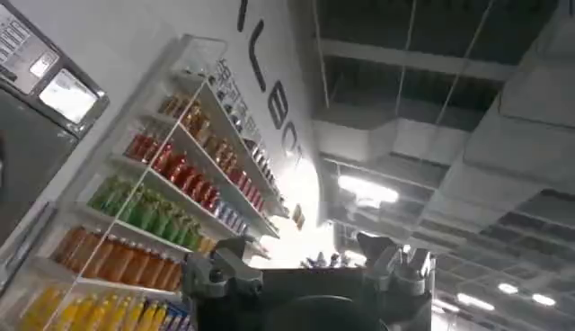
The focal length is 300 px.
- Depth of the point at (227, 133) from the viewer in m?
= 2.49
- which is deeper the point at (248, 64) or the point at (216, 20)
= point at (248, 64)
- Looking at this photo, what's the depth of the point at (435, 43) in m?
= 3.50
